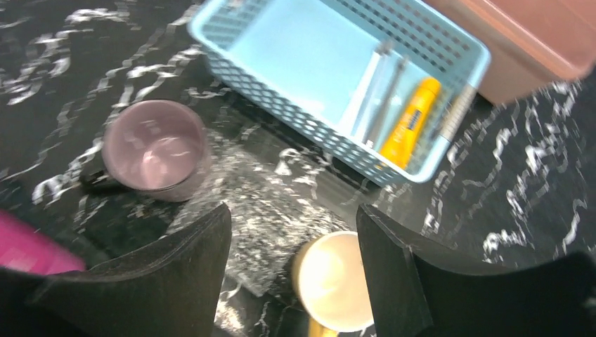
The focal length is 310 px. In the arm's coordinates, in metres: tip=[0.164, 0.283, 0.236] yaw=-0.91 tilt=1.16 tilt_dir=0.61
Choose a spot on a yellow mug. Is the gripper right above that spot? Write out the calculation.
Yellow mug: at (327, 269)
Where the gripper would land: (267, 238)
Error right in the picture: about 0.047 m
Error up in the picture: about -0.032 m
Picture right, in the arm's axes = (cos(yaw), sin(yaw)) = (cos(-0.91), sin(-0.91)) = (0.614, -0.790)
Picture up, in the arm's axes = (-sin(yaw), cos(yaw)) = (0.790, 0.614)
Move = error right * picture right + error up * picture up = 0.047 * (0.614, -0.790) + (-0.032) * (0.790, 0.614) = (0.004, -0.057) m
New position = tip + move = (0.164, 0.283) + (0.004, -0.057) = (0.168, 0.226) m
Length of the move = sqrt(0.004^2 + (-0.057)^2) = 0.057 m
Lined up (within 0.02 m)? 0.057 >= 0.02, so no
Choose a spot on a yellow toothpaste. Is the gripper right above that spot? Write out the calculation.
Yellow toothpaste: at (396, 151)
Where the gripper would land: (267, 238)
Error right in the picture: about 0.156 m
Error up in the picture: about 0.105 m
Picture right, in the arm's axes = (cos(yaw), sin(yaw)) = (cos(-0.91), sin(-0.91)) = (0.614, -0.790)
Picture up, in the arm's axes = (-sin(yaw), cos(yaw)) = (0.790, 0.614)
Move = error right * picture right + error up * picture up = 0.156 * (0.614, -0.790) + 0.105 * (0.790, 0.614) = (0.179, -0.059) m
New position = tip + move = (0.164, 0.283) + (0.179, -0.059) = (0.343, 0.224) m
Length of the move = sqrt(0.179^2 + (-0.059)^2) = 0.188 m
Lined up (within 0.02 m)? 0.188 >= 0.02, so no
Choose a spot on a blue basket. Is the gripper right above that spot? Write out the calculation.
Blue basket: at (290, 47)
Where the gripper would land: (267, 238)
Error right in the picture: about 0.027 m
Error up in the picture: about 0.256 m
Picture right, in the arm's axes = (cos(yaw), sin(yaw)) = (cos(-0.91), sin(-0.91)) = (0.614, -0.790)
Picture up, in the arm's axes = (-sin(yaw), cos(yaw)) = (0.790, 0.614)
Move = error right * picture right + error up * picture up = 0.027 * (0.614, -0.790) + 0.256 * (0.790, 0.614) = (0.219, 0.136) m
New position = tip + move = (0.164, 0.283) + (0.219, 0.136) = (0.383, 0.419) m
Length of the move = sqrt(0.219^2 + 0.136^2) = 0.258 m
Lined up (within 0.02 m)? 0.258 >= 0.02, so no
